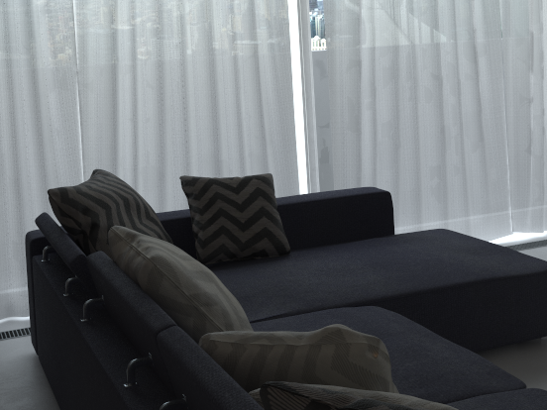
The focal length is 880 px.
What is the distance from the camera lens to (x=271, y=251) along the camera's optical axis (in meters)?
3.66

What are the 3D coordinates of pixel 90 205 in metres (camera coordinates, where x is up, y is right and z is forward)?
(0.00, -0.65, 3.14)

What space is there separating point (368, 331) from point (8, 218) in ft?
6.70

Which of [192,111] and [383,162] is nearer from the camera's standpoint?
[192,111]

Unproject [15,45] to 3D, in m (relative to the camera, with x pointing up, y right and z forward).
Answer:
(0.73, -1.20, 3.99)

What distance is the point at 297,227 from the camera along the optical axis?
3929mm

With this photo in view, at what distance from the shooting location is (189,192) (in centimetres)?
370

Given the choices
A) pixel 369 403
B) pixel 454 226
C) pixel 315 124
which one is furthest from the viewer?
pixel 454 226

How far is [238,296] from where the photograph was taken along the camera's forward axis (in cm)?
317

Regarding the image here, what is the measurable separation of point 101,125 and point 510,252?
6.42ft

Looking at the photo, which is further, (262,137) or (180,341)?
(262,137)

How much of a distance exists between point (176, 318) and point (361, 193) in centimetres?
188

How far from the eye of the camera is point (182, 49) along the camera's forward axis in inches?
168

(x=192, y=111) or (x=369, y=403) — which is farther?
(x=192, y=111)

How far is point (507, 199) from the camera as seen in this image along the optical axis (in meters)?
5.09

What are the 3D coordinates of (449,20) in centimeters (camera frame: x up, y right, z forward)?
(102, 98, 478)

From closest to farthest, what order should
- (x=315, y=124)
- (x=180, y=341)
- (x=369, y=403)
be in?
(x=369, y=403) < (x=180, y=341) < (x=315, y=124)

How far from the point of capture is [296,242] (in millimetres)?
3938

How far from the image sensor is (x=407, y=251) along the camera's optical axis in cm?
368

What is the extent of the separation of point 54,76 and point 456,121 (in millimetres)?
2210

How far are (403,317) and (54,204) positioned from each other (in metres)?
1.25

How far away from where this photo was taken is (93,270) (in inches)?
103

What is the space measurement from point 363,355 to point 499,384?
2.62 ft
